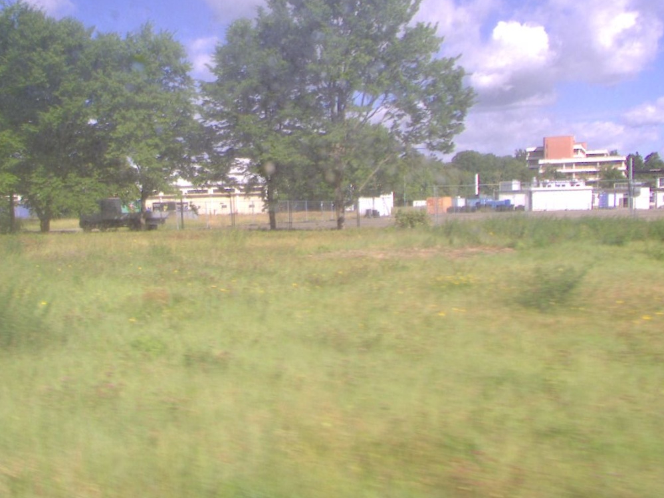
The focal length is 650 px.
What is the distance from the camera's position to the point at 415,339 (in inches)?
255

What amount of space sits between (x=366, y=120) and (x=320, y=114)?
225 cm

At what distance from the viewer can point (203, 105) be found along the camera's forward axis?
86.9 ft

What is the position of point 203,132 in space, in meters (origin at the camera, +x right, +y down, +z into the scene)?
(-5.80, -5.07, 29.00)

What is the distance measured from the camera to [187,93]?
30283 mm

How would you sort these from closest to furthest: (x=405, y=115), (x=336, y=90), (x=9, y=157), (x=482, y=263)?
(x=482, y=263) → (x=336, y=90) → (x=405, y=115) → (x=9, y=157)

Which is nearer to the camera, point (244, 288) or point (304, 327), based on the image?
point (304, 327)

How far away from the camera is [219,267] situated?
42.8 ft

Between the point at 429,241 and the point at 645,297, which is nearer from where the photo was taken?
the point at 645,297

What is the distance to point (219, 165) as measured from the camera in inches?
1103

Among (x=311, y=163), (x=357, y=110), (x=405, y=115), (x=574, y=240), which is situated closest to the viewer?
(x=574, y=240)

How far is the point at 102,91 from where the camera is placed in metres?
27.7

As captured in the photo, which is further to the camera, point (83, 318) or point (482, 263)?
point (482, 263)

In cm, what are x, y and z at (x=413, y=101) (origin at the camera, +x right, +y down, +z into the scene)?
(297, -535, 2538)

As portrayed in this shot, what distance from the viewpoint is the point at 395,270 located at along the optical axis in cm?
1295

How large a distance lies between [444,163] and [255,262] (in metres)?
12.5

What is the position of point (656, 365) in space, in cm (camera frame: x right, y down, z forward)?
(286, 100, 656)

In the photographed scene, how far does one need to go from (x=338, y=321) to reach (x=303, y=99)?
19619 millimetres

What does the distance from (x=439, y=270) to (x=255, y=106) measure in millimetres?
16007

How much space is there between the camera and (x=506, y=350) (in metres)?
7.00

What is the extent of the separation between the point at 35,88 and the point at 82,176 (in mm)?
6034

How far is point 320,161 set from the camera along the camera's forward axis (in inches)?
980

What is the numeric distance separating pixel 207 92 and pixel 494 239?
42.9ft
